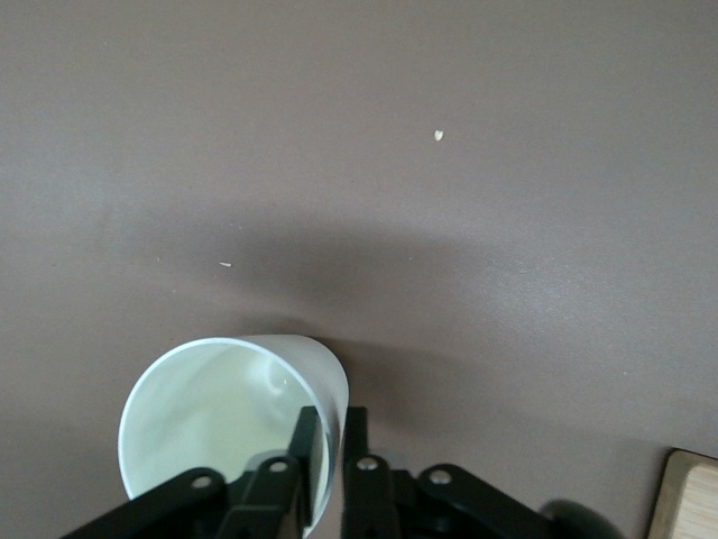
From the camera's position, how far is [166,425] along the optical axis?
0.17 m

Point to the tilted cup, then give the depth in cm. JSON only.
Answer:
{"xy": [214, 417], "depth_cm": 19.2}

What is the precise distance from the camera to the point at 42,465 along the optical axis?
24.2 centimetres

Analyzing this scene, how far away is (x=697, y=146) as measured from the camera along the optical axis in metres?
0.19

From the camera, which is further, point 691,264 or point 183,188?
point 183,188

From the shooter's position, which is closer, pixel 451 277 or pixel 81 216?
pixel 451 277

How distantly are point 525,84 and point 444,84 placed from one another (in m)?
0.04

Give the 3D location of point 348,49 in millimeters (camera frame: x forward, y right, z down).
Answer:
(218, -7, -112)

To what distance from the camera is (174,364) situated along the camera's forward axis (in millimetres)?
161

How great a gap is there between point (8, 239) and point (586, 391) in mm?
319

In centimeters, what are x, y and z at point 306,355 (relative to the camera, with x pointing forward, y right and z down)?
(17.4, -2.2, 3.4)

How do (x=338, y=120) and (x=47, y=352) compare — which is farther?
(x=47, y=352)

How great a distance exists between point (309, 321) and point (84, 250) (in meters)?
0.13

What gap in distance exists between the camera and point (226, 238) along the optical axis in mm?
227

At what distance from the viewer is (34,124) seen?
0.805 ft

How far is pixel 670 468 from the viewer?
0.617 ft

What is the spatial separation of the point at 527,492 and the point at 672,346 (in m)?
0.09

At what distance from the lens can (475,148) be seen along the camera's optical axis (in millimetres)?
208
